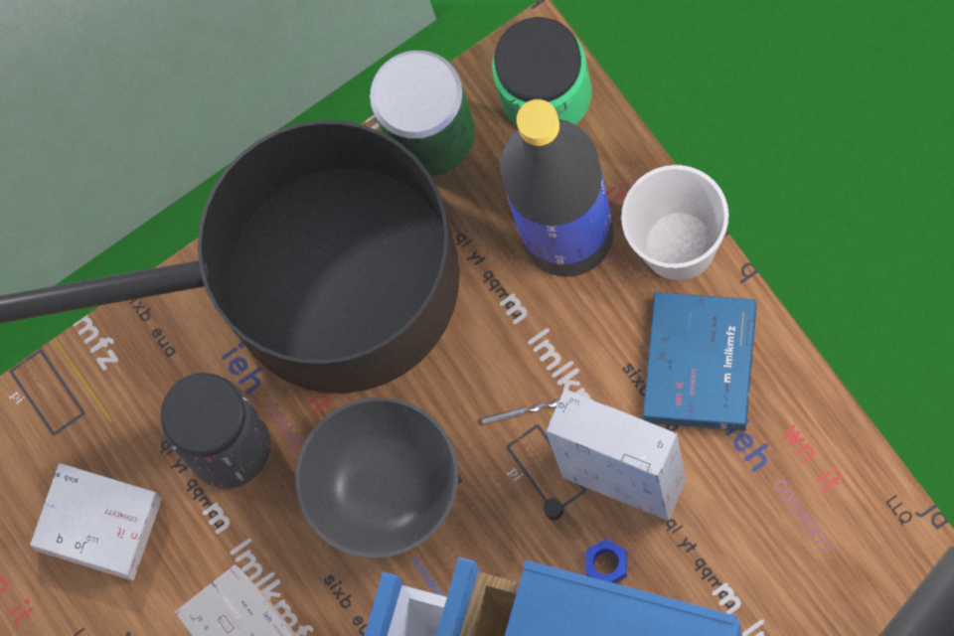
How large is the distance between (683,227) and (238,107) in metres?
0.957

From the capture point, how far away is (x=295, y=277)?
9.071ft

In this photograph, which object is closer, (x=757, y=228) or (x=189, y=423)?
(x=189, y=423)

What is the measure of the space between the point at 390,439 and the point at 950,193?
1096 mm

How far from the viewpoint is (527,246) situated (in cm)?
271.0

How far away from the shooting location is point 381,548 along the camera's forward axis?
8.791ft

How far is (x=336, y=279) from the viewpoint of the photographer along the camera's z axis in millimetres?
2761

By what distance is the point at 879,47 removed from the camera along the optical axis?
3.667m

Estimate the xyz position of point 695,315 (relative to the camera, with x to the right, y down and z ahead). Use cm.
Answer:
(17.5, -0.2, 270.1)

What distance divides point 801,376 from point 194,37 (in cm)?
91.2

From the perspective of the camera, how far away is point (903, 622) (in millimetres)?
2122

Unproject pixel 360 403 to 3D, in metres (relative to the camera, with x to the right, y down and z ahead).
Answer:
(-0.093, 0.069, 2.688)

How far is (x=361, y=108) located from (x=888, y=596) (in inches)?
48.59

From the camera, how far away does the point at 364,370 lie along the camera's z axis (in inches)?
105.25

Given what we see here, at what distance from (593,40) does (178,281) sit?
1142mm

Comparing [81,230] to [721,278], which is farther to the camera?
[81,230]

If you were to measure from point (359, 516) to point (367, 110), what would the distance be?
107.3 centimetres

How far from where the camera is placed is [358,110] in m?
3.709

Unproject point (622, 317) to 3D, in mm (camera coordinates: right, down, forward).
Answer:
(118, 0, 2733)

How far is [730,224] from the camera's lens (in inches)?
143.05
